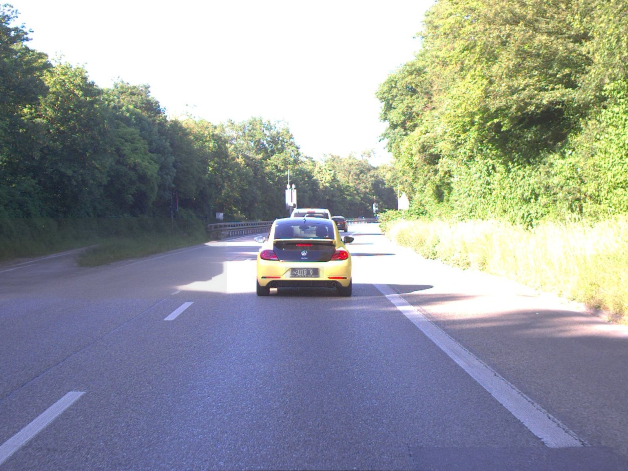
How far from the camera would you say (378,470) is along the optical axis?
800 centimetres

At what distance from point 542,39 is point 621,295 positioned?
18.3m

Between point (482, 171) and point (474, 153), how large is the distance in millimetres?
4211

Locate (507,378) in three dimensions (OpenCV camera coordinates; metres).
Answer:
(1.81, 1.33, 12.60)

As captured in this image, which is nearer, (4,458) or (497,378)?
(4,458)

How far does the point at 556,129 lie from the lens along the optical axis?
46235 millimetres

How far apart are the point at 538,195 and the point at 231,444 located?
38984 millimetres

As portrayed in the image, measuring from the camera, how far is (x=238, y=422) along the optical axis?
9767mm

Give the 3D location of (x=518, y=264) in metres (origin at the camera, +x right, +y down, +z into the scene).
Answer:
(4.91, 0.70, 32.23)

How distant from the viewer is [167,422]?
32.0ft

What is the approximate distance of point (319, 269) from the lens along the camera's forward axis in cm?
2367

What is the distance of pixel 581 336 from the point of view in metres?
17.1

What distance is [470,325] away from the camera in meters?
18.5

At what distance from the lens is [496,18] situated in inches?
1536

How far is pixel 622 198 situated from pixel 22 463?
29913 millimetres

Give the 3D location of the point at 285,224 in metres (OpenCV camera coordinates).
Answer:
(-0.51, -0.20, 24.27)

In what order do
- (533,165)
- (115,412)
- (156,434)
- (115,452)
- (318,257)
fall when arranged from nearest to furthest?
(115,452) → (156,434) → (115,412) → (318,257) → (533,165)

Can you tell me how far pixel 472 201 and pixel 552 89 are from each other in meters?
26.7

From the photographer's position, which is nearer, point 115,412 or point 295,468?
point 295,468

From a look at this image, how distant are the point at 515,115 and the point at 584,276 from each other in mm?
19510

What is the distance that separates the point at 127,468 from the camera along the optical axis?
8.04m

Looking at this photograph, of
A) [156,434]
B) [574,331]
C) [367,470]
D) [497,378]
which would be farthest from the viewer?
[574,331]

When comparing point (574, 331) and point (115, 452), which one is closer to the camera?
point (115, 452)
